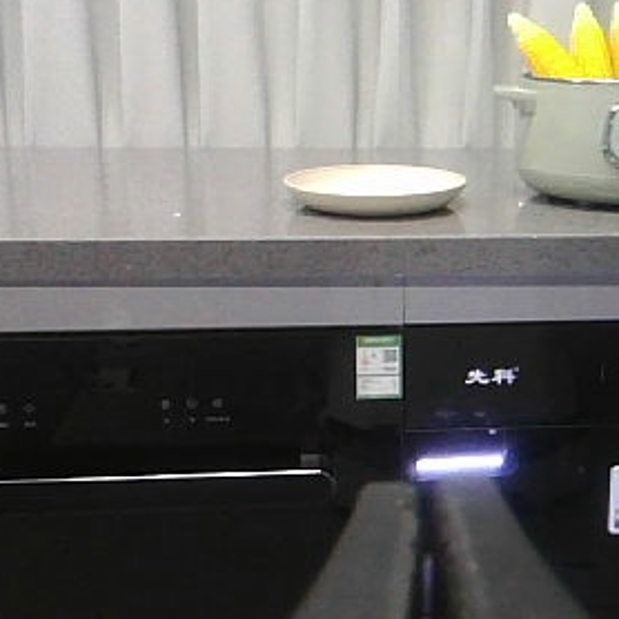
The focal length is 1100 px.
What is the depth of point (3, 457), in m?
1.046
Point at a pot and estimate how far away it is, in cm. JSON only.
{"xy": [597, 143], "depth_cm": 112.2}
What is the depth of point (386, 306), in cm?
105.0
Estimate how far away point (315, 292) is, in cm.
103.9
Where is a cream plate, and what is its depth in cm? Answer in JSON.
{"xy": [390, 194], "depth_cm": 108.1}
